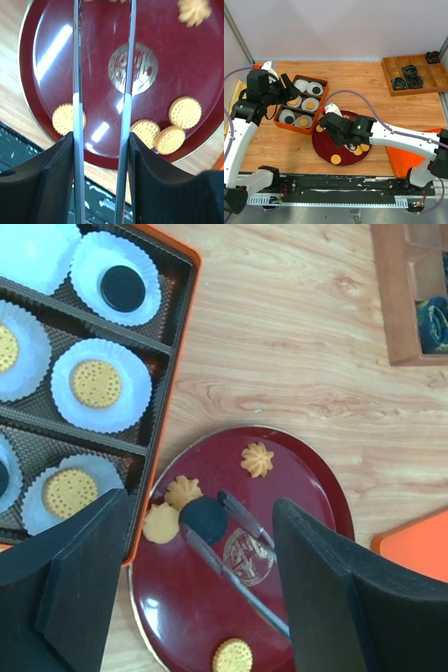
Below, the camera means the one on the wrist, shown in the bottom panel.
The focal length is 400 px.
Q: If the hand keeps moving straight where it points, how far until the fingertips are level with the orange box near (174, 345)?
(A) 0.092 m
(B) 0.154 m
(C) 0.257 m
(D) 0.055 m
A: C
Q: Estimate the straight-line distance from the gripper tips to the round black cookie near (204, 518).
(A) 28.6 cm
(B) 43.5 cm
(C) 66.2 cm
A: A
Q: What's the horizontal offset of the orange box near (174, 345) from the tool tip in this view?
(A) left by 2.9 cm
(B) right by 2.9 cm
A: A
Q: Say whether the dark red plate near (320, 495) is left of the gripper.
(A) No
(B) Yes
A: A
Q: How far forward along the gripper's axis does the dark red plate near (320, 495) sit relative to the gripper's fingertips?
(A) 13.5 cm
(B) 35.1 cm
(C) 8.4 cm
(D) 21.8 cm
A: D
